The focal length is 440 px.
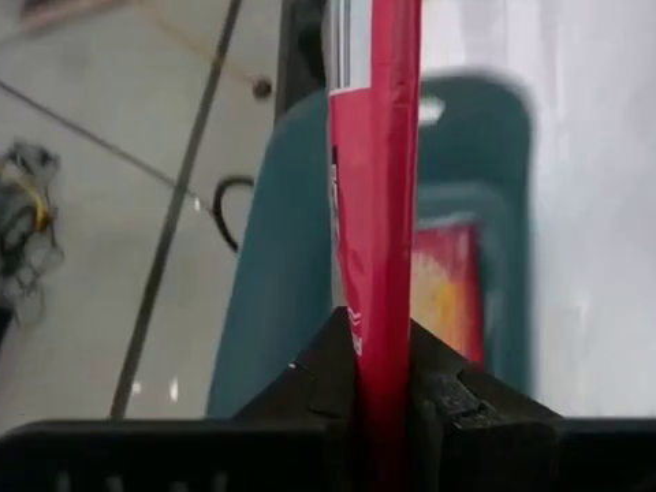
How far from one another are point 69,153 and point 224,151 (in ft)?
3.507

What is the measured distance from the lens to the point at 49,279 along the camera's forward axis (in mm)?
1986

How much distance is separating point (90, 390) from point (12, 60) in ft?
8.598

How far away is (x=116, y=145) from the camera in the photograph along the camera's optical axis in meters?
2.135

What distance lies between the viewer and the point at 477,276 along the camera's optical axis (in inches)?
12.83

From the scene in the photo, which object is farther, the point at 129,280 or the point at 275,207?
the point at 129,280

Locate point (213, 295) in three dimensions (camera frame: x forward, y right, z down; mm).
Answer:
(1528, -393, 172)

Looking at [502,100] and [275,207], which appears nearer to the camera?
[502,100]

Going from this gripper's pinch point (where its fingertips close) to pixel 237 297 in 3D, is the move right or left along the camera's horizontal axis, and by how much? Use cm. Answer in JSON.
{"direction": "left", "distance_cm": 6.9}

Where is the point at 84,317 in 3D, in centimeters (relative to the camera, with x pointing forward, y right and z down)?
(179.2, -98.8, 29.1)

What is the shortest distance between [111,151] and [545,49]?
216.9 cm

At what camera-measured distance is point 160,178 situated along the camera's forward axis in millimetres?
1902

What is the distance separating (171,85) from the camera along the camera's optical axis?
213.2 cm

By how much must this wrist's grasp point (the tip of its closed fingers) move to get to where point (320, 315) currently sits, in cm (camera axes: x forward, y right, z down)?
(26.4, -1.8, 3.8)

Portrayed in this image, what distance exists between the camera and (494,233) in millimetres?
349

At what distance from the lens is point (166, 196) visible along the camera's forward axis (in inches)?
72.55

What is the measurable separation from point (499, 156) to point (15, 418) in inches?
82.24

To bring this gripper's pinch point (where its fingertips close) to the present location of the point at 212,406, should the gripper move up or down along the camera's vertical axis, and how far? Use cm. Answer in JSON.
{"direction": "down", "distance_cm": 7.4}

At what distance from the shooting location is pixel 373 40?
0.067 meters

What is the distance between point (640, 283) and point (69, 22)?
3543mm

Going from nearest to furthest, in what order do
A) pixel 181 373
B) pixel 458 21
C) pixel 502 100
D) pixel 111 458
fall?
pixel 111 458 → pixel 502 100 → pixel 458 21 → pixel 181 373

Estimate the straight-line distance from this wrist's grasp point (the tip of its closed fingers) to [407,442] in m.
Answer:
0.037

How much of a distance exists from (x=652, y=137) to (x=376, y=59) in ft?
1.170

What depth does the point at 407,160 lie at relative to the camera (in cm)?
6.9

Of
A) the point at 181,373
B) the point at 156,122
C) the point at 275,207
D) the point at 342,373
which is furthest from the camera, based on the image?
the point at 156,122

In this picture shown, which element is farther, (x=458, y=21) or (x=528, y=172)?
(x=458, y=21)

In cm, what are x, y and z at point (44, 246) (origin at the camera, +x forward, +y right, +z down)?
(210.0, -134.5, 0.4)
